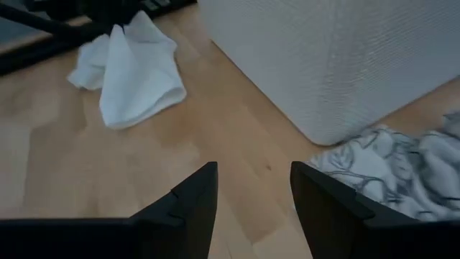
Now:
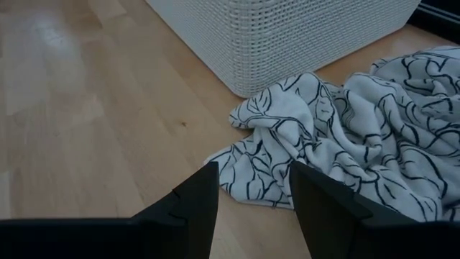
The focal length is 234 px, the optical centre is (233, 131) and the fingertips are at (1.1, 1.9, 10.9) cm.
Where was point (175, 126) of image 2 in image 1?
[262, 170]
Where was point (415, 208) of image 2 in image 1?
out of view
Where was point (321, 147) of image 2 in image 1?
[404, 204]
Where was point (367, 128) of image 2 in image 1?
[447, 191]
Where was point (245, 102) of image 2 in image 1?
[326, 154]
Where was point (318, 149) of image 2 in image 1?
[401, 206]
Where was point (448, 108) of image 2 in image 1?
out of view
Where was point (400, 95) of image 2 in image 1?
out of view
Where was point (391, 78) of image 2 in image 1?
out of view
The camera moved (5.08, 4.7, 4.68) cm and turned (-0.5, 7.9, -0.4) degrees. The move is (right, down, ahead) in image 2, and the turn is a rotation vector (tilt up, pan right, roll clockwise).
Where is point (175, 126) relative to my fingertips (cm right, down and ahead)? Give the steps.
Same point in image 1: (262, 170)
Lens distortion: small
Corrected for the turn = (262, 170) rotated by (0.5, -7.9, 0.4) degrees = (229, 168)
Shift in x = 229 − 175 = 54 px
Pixels from centre = 229 − 233 = -4 px
Depth = (focal length × move right − pixels from centre × move ahead) ÷ shift = (234 × 5.08 − (-4) × 4.68) ÷ 54 = (1188.72 − (-18.72)) ÷ 54 = 1207.44 ÷ 54 = 22.4 cm
Right of the camera = (x − centre x) × depth ÷ focal length = (175 − 233) × 22.4 ÷ 234 = -5.6 cm
Down from the camera = (y − centre y) × depth ÷ focal length = (126 − 131) × 22.4 ÷ 234 = -0.5 cm
Offset = (right, down, depth) − fingertips = (-5.6, -0.5, 22.4) − (1.1, 1.9, 10.9) = (-6.7, -2.4, 11.5) cm
Is that point where the fingertips would close? no
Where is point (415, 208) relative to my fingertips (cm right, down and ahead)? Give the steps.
Same point in image 1: out of view, so can't triangulate
Depth by eye ≈ 11.7 cm
Right of the camera = (x − centre x) × depth ÷ focal length = (415 − 233) × 11.7 ÷ 234 = 9.1 cm
Down from the camera = (y − centre y) × depth ÷ focal length = (208 − 131) × 11.7 ÷ 234 = 3.9 cm
Offset = (right, down, depth) − fingertips = (9.1, 3.9, 11.7) − (1.1, 1.9, 10.9) = (8.0, 2.0, 0.8) cm
Is that point where the fingertips would close? no
